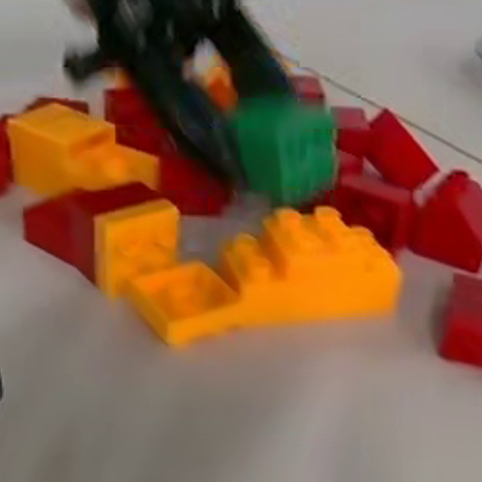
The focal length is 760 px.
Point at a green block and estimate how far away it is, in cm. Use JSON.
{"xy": [287, 137], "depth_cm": 29.1}
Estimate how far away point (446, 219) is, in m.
0.32
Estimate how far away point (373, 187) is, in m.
0.31
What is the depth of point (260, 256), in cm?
28.1
